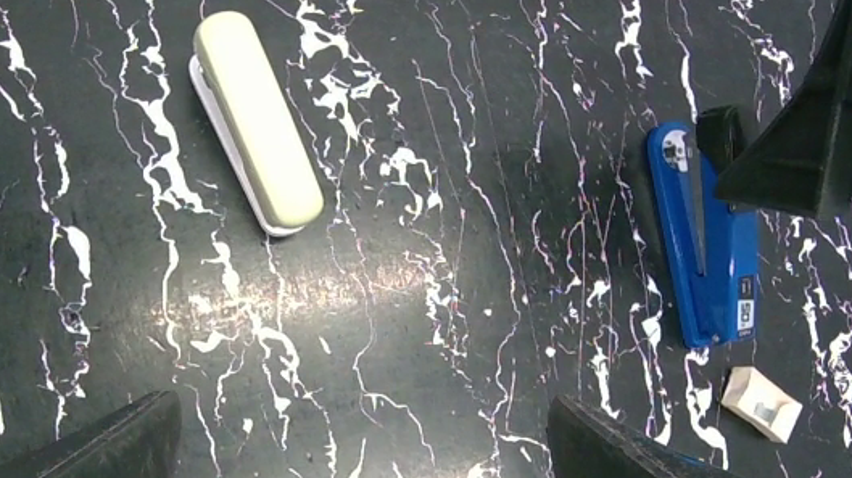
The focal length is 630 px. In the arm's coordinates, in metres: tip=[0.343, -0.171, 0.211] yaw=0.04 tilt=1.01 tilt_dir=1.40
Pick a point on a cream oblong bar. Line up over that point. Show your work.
Cream oblong bar: at (231, 71)
Going straight down, the gripper lands at: (247, 401)
Gap right in the image ≈ -0.020 m
Gap up in the image ≈ 0.152 m
Image right, in the arm's axes = (cos(yaw), sin(yaw)) = (cos(0.04), sin(0.04)) = (0.999, 0.040)
Image up, in the arm's axes = (-sin(yaw), cos(yaw)) = (-0.040, 0.999)
Move = gap right × image right + gap up × image up = -0.020 × (0.999, 0.040) + 0.152 × (-0.040, 0.999) = (-0.026, 0.151) m
Target = tip + move = (0.343, -0.171) + (-0.026, 0.151) = (0.317, -0.020) m
Length of the move = √((-0.026)² + 0.151²) = 0.153 m
Lined up before moving (within 0.02 m)? 0.153 ≥ 0.02, so no
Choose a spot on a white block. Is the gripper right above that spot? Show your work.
White block: at (754, 396)
Going straight down, the gripper lands at: (247, 401)
Gap right in the image ≈ 0.334 m
Gap up in the image ≈ 0.005 m
Image right, in the arm's axes = (cos(yaw), sin(yaw)) = (cos(0.04), sin(0.04)) = (0.999, 0.040)
Image up, in the arm's axes = (-sin(yaw), cos(yaw)) = (-0.040, 0.999)
Move = gap right × image right + gap up × image up = 0.334 × (0.999, 0.040) + 0.005 × (-0.040, 0.999) = (0.333, 0.018) m
Target = tip + move = (0.343, -0.171) + (0.333, 0.018) = (0.676, -0.153) m
Length of the move = √(0.333² + 0.018²) = 0.333 m
Lined up (within 0.02 m)? 0.333 ≥ 0.02, so no
